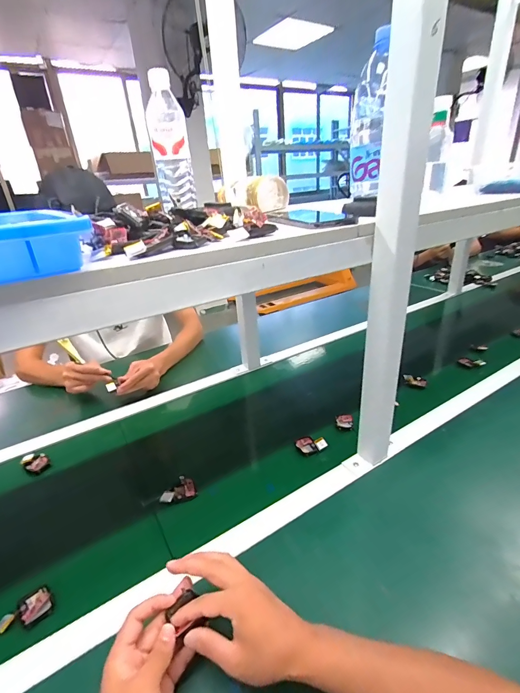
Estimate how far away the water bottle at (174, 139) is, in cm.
55.2
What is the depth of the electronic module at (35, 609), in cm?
44.6
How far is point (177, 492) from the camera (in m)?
0.580
